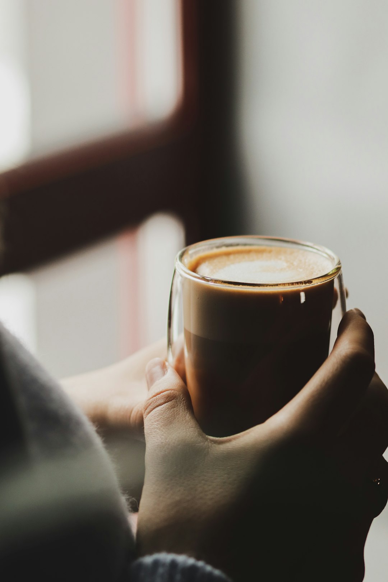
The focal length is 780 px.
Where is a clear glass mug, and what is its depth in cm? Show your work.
Pixel: (249, 335)
Edge pixels: (194, 410), (321, 246)
Size in the image = sqrt((321 - 194)^2 + (410 - 246)^2) = 207 px
Real size ≈ 9.9 cm
Distance from the camera = focal length * real size / size in the image = 780 * 9.9 / 207 = 37.3 cm
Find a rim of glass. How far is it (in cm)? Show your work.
Pixel: (251, 243)
Edge pixels: (175, 259), (340, 262)
Size in the image = sqrt((340 - 175)^2 + (262 - 259)^2) = 165 px
Real size ≈ 8.5 cm
Distance from the camera = focal length * real size / size in the image = 780 * 8.5 / 165 = 40.2 cm
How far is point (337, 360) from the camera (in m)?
0.331
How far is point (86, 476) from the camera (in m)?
0.310
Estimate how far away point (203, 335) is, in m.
0.378
